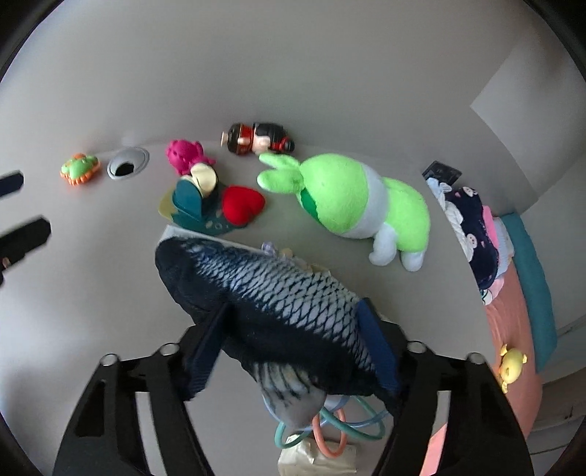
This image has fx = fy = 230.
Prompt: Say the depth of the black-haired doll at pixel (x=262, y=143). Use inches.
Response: About 10.4 inches.

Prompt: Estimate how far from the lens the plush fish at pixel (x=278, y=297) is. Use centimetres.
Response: About 11.3 centimetres.

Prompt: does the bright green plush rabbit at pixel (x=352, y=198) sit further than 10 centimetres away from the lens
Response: Yes.

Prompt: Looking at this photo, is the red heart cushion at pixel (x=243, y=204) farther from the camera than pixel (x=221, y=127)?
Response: No.

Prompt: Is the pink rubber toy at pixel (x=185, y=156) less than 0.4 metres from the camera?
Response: Yes.

